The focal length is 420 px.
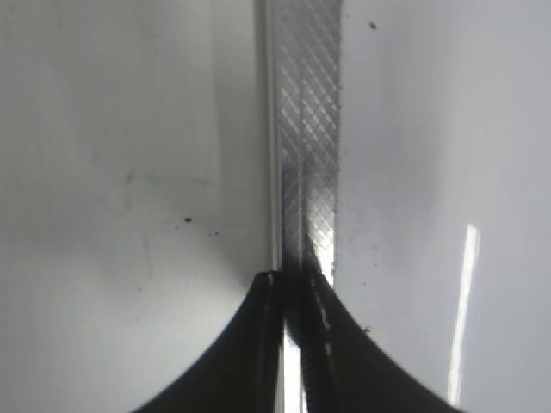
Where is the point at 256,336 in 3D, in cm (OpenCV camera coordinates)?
(-0.4, 2.9, 8.4)

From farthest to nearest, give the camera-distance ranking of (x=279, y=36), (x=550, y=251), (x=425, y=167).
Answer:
(x=550, y=251), (x=425, y=167), (x=279, y=36)

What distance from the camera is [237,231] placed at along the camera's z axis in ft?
0.403

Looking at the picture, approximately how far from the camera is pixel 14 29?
3.95 inches

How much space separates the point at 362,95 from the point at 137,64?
5.8 centimetres

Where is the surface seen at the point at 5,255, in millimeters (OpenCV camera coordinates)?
(-72, 17, 114)

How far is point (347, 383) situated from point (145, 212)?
72mm

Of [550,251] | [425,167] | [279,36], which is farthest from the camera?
[550,251]

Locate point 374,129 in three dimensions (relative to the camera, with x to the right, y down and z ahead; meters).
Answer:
(0.027, -0.017, 0.116)

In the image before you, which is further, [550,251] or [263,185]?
[550,251]

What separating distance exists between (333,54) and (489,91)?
0.049m

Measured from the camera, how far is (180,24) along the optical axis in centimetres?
10.5

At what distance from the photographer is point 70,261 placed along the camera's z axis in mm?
118

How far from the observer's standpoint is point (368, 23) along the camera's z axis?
0.107 meters

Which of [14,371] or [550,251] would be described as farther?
[550,251]

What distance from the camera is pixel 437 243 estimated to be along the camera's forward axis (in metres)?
0.131

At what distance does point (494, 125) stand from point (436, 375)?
8.7 cm

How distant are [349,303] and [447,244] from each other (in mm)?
35

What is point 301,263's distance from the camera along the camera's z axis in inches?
4.61

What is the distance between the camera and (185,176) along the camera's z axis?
0.116 m

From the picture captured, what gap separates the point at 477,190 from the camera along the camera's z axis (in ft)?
0.425

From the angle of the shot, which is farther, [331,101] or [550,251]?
[550,251]
